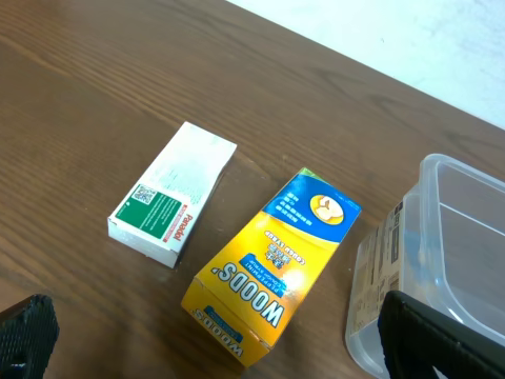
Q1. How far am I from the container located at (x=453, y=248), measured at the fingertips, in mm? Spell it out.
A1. two hundred twenty-five millimetres

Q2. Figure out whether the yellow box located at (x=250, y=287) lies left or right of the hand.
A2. right

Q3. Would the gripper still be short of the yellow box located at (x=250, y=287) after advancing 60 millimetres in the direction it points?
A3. yes

